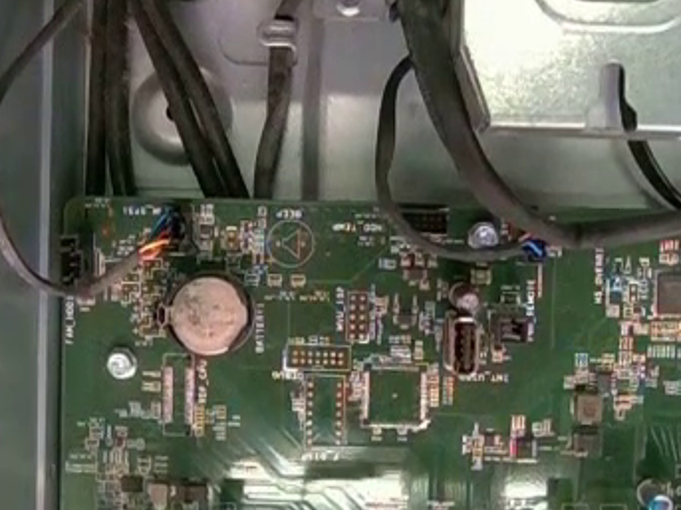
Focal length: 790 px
[request] What's the distance between the green circuit board at pixel column 390, row 360 and the spot at column 417, row 34, in cm?
[reply] 9.9 centimeters.
[request] Measure how far the spot at column 616, row 368 and the spot at column 30, row 312 are from each other. [cm]
[reply] 15.1 centimeters.
[request] What is the direct line distance between the spot at column 425, row 471 and the spot at column 94, row 425, in cm?
[reply] 8.9 centimeters.
[request] From the camera's point of view, is the spot at column 46, row 100 more than 30 centimeters away? Yes or no?
[reply] No.
